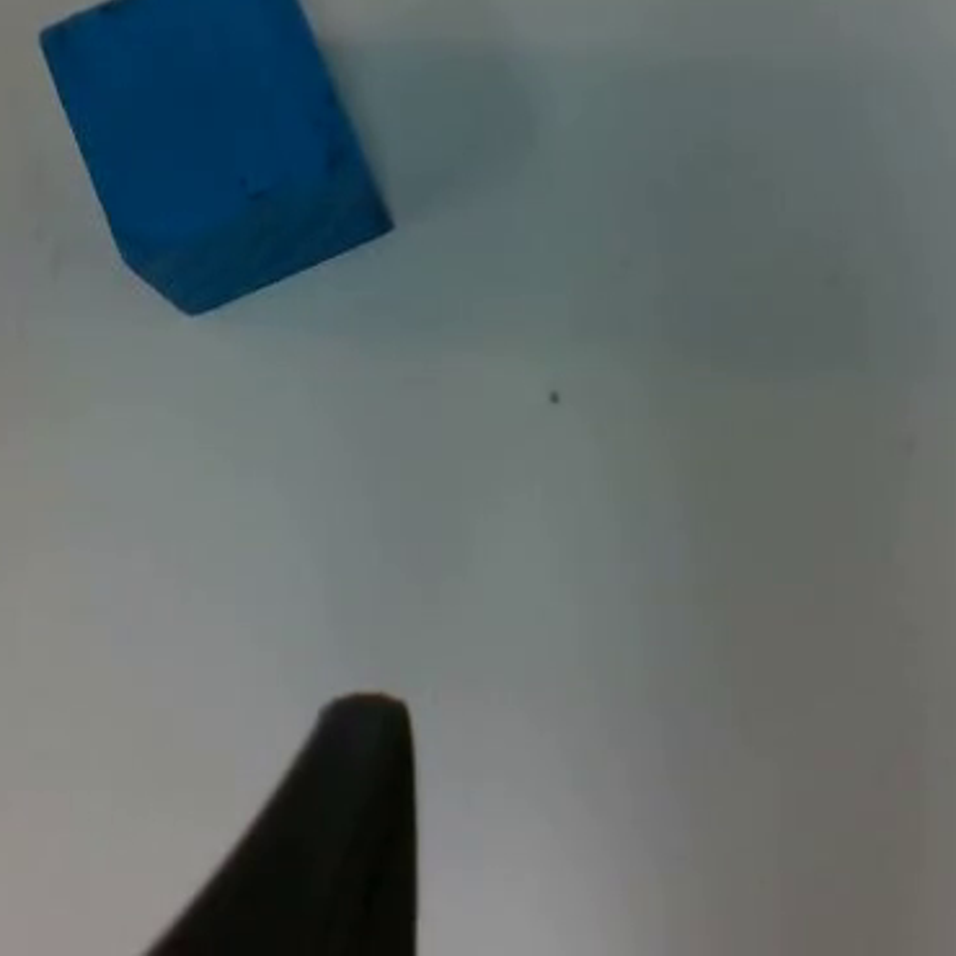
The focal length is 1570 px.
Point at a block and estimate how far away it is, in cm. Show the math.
Location: (213, 125)
Opposite edges: (93, 184), (335, 80)
Apparent size = √((335 - 93)² + (184 - 80)²) = 263 px
Physical size ≈ 4.9 cm
Depth = focal length × physical size / apparent size = 1570 × 4.9 / 263 = 29.3 cm
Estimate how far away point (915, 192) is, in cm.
33.3
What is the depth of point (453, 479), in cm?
32.9
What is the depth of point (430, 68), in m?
0.348
